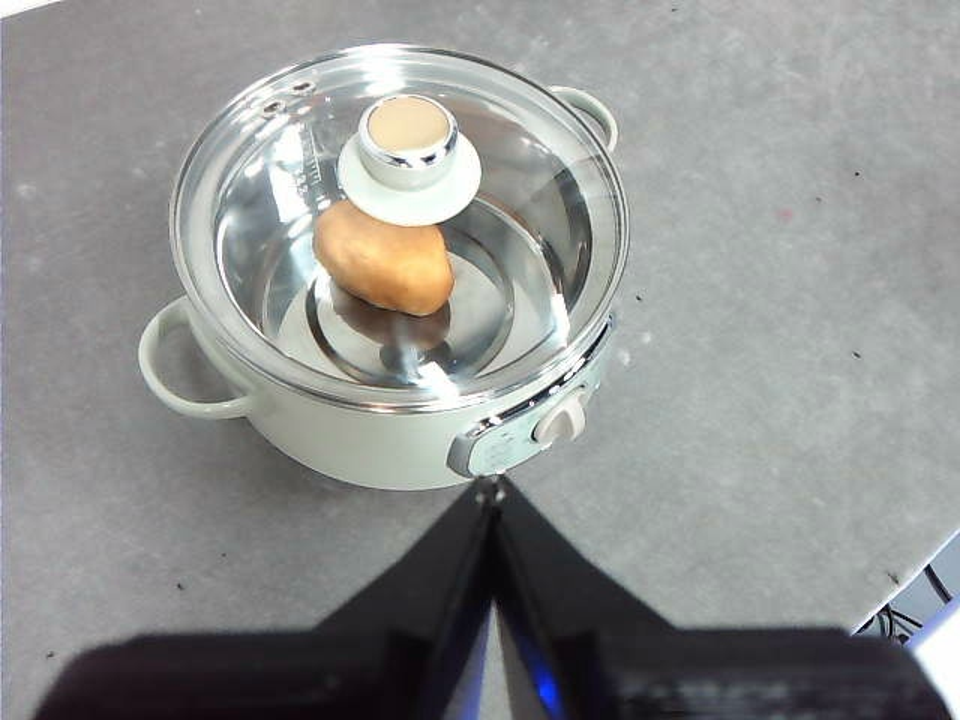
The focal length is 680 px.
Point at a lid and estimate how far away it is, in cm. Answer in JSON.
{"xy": [321, 134], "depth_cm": 41.4}
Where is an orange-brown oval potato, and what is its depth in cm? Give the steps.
Pixel: (395, 266)
Endpoints: (314, 239), (451, 279)
Size in pixels = √((451 − 314)² + (279 − 239)²) = 143 px
Physical size ≈ 8.5 cm
Distance = focal length × physical size ÷ size in pixels = 680 × 8.5 ÷ 143 = 40.4 cm
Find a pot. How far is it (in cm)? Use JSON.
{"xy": [384, 398], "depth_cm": 31.1}
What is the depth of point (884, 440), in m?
0.471
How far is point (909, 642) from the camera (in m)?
0.407
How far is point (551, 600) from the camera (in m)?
0.085
